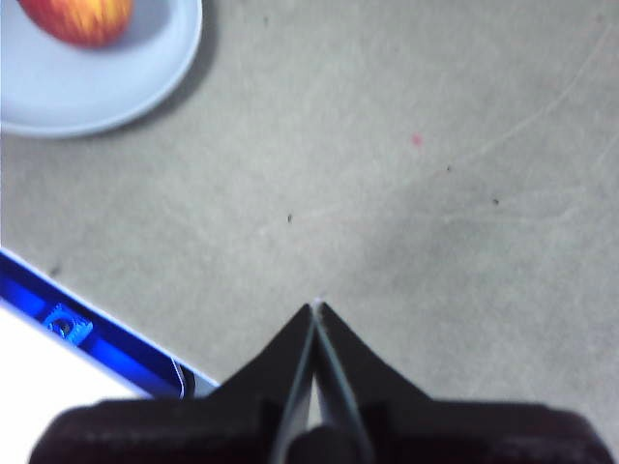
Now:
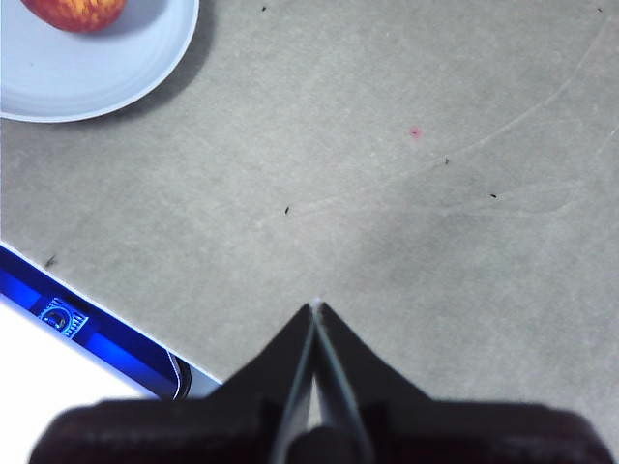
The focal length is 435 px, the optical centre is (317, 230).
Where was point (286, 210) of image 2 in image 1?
[289, 218]
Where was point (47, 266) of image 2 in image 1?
[53, 274]
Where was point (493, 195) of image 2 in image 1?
[496, 201]
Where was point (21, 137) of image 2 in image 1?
[28, 148]
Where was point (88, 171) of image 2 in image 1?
[93, 181]
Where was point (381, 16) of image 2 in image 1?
[382, 26]
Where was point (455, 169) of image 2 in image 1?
[457, 176]
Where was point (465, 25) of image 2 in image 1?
[465, 34]
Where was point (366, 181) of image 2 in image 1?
[368, 188]
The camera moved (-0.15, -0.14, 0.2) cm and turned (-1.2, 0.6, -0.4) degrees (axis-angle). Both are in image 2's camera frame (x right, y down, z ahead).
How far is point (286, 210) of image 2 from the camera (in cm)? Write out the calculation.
Same point in image 1: (289, 218)
Lens distortion: small
Without the rotation = (289, 218) rotated by (1.2, -0.6, 0.4) degrees = (285, 209)
Disparity in x = 285 − 286 = -1 px, too small to triangulate
Depth ≈ 33.6 cm
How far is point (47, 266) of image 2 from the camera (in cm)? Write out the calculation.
Same point in image 1: (53, 274)
Lens distortion: small
Without the rotation = (53, 274) rotated by (1.2, -0.6, 0.4) degrees = (47, 263)
Disparity in y = 263 − 266 = -3 px, too small to triangulate
Depth ≈ 28.7 cm
